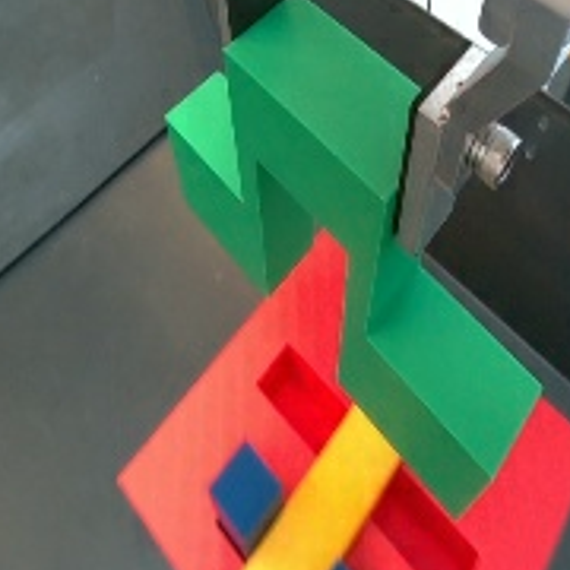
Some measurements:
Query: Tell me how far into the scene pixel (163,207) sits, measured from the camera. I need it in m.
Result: around 0.492 m
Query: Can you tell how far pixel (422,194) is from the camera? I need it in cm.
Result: around 11.3 cm
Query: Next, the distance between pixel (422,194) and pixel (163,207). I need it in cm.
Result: around 41.1 cm
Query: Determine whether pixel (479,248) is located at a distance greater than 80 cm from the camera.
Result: no
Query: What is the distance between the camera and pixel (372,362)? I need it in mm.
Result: around 171 mm
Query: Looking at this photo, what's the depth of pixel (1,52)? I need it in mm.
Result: around 454 mm
